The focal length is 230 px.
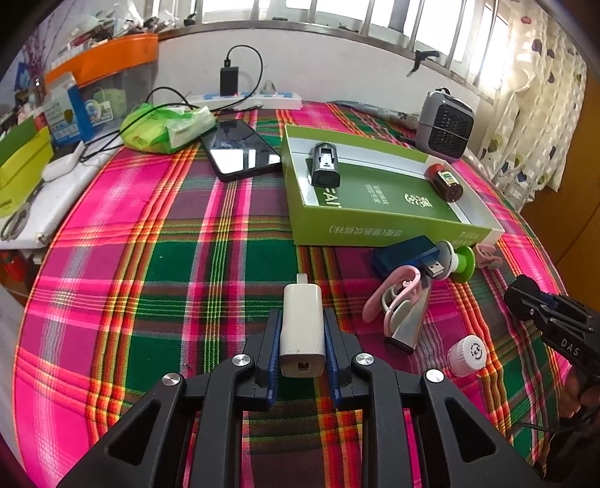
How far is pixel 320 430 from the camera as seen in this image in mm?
97

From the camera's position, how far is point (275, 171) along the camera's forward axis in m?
0.240

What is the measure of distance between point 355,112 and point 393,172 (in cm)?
33.2

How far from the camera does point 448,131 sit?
0.312m

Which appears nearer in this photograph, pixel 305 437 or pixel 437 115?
pixel 305 437

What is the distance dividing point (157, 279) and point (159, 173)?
0.151 meters

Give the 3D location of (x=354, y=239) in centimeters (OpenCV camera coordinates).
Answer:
(4.0, -1.1, 16.4)

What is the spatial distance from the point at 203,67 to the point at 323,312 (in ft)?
2.057

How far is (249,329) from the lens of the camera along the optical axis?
5.13 inches

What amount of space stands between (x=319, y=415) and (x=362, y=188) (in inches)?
8.08

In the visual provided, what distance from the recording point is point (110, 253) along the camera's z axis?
146 millimetres

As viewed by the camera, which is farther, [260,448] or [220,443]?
[260,448]

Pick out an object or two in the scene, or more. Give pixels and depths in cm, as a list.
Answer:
- white charger [302,330]: 9.8 cm

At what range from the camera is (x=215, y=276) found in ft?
0.491

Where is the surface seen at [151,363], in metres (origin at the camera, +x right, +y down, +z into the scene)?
(-0.087, 0.064, 0.105)

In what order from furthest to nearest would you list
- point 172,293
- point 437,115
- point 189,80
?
point 189,80, point 437,115, point 172,293

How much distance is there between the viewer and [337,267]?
168mm

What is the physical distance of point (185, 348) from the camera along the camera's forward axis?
115 millimetres
